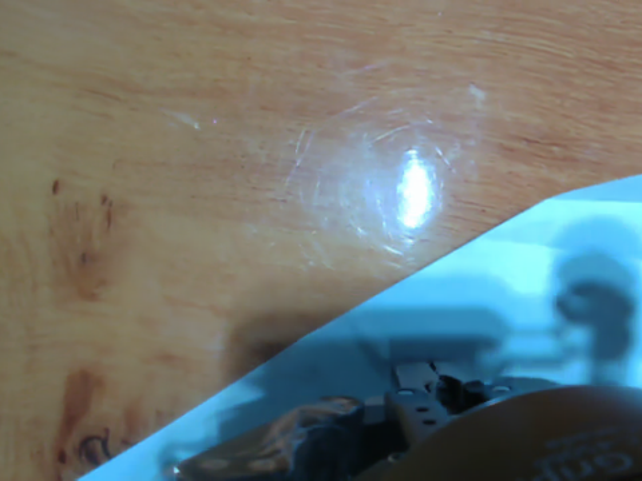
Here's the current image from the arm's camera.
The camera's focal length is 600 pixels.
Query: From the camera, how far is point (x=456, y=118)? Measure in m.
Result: That's 0.231 m.
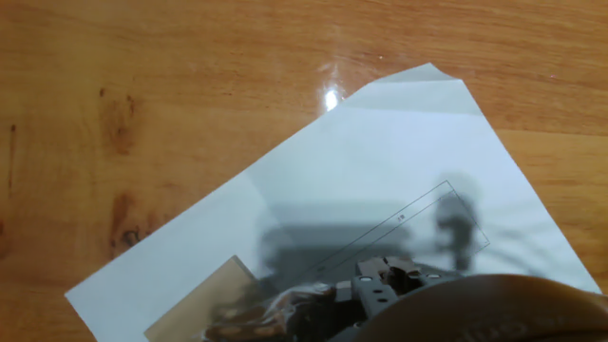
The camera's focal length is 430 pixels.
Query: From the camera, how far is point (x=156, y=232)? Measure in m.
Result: That's 0.291 m.
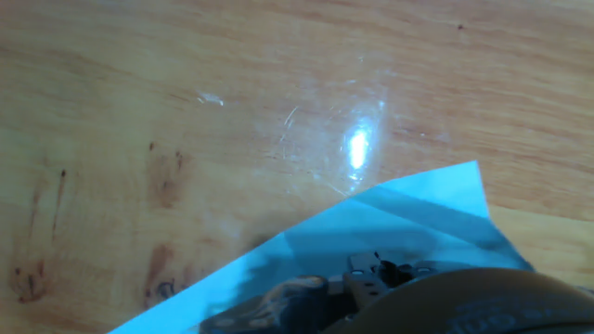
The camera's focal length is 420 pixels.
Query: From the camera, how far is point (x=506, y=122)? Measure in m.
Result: That's 0.293 m.
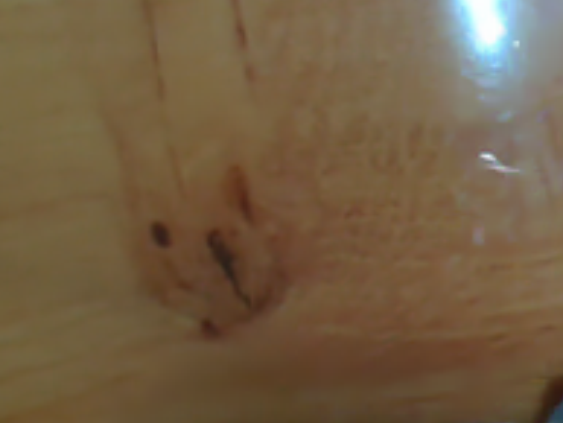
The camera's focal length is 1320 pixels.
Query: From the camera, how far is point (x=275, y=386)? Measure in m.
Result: That's 0.251 m.
